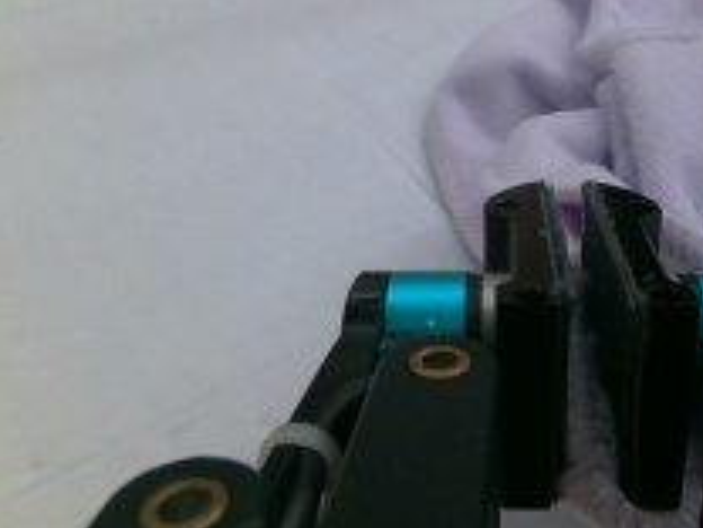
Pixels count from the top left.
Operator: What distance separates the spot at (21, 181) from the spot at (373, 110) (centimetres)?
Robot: 10.9 centimetres
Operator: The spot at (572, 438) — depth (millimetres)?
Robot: 85 millimetres
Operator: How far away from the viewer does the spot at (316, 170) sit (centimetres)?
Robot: 23.8 centimetres
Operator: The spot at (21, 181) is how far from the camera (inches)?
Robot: 9.1 inches
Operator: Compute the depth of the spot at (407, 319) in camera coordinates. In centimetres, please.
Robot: 8.4 centimetres
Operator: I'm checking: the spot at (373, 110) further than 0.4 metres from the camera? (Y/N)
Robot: N
